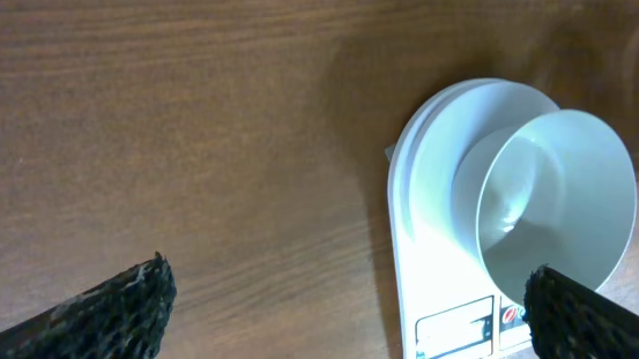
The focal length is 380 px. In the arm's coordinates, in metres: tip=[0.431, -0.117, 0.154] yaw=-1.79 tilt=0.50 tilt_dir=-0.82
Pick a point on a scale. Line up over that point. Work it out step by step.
Scale: pixel (462, 320)
Spot straight below the gripper: (282, 190)
Error right in the picture ≈ 0.132 m
Error up in the picture ≈ -0.101 m
Picture right, in the arm's axes = (cos(yaw), sin(yaw)) = (cos(-1.79), sin(-1.79)) = (-0.217, -0.976)
Picture up, in the arm's axes = (-sin(yaw), cos(yaw)) = (0.976, -0.217)
Move = error right * picture right + error up * picture up = 0.132 * (-0.217, -0.976) + (-0.101) * (0.976, -0.217) = (-0.127, -0.107) m
Goal = tip + move = (0.431, -0.117) + (-0.127, -0.107) = (0.304, -0.224) m
Distance to move = sqrt((-0.127)^2 + (-0.107)^2) = 0.166 m
Lined up already (within 0.02 m)? 0.166 >= 0.02, so no
